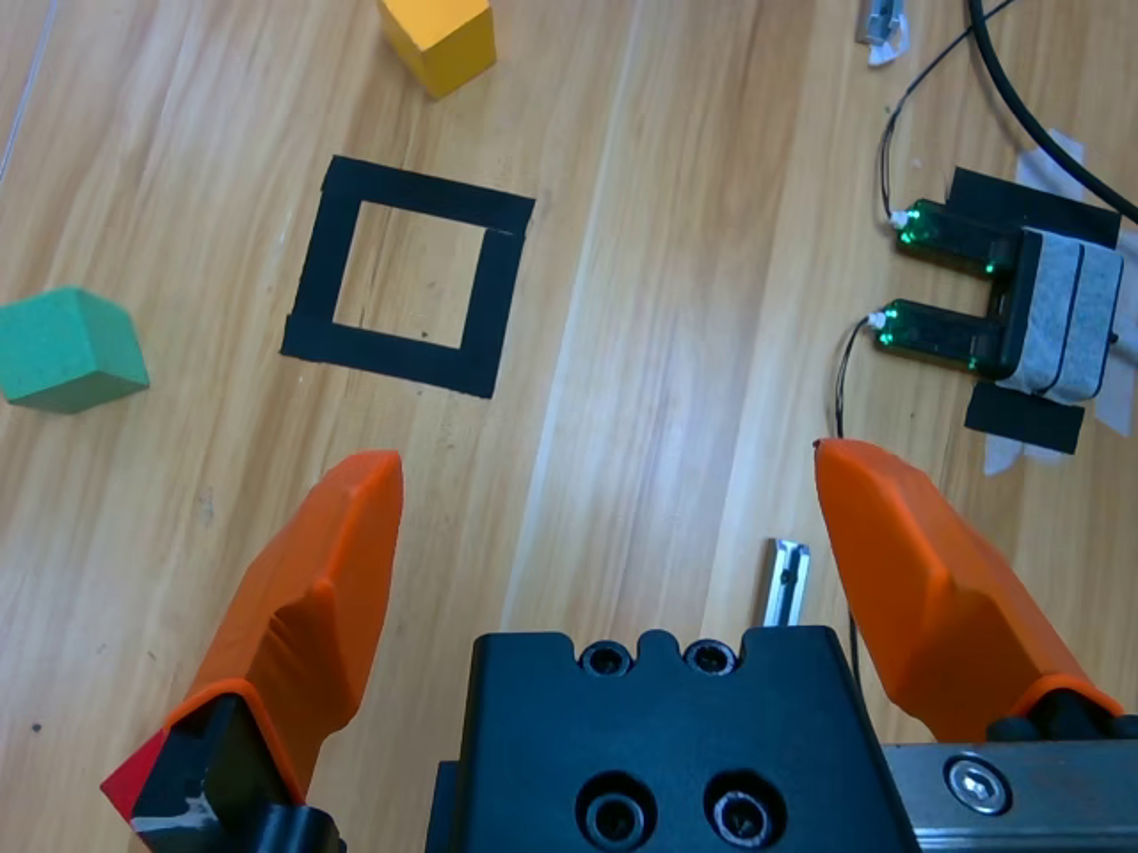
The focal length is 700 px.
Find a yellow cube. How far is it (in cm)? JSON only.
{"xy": [438, 36], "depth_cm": 30.9}
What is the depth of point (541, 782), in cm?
6.6
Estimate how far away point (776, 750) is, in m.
0.07
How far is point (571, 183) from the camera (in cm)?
34.4
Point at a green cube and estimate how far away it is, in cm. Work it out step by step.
Position in the image: (68, 350)
Edges: (48, 292), (82, 408)
Apparent size = √((82 − 48)² + (408 − 292)²) = 121 px
Actual size ≈ 5.4 cm
Depth = focal length × actual size ÷ apparent size = 700 × 5.4 ÷ 121 = 31.2 cm
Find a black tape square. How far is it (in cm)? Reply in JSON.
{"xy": [427, 191], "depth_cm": 34.2}
